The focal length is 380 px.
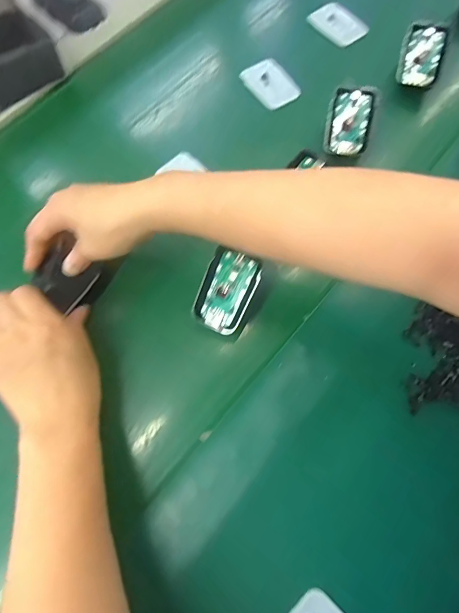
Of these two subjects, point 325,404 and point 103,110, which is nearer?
point 325,404

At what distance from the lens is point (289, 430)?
1.050ft

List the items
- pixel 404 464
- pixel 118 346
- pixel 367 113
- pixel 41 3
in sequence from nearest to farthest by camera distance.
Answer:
pixel 404 464 → pixel 118 346 → pixel 367 113 → pixel 41 3

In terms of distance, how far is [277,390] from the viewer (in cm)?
33.1

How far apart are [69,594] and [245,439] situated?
15.0 centimetres

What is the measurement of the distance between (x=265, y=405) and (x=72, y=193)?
0.749 feet

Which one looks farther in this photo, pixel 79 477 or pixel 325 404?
pixel 325 404

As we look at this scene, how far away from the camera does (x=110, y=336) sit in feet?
1.143

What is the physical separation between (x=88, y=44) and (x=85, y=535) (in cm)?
53.4

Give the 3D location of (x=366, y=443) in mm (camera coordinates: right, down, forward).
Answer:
(111, 111, 313)

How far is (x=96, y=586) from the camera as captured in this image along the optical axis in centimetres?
23.0

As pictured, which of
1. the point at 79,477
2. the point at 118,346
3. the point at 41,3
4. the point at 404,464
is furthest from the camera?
the point at 41,3

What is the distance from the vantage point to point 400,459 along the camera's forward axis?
30.5 cm

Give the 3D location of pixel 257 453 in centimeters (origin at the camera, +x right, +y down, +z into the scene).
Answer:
(2.3, 11.8, 31.1)

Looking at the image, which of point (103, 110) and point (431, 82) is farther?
point (103, 110)

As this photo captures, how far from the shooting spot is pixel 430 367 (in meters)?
0.322

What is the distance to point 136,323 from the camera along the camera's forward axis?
359 mm

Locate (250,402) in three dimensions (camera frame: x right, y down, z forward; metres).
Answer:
(0.018, 0.082, 0.330)

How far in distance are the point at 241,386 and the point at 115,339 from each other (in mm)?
121

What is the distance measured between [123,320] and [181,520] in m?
0.173

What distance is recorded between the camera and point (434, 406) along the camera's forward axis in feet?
1.034

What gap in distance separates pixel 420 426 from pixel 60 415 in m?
0.275

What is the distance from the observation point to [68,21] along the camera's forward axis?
0.482 metres
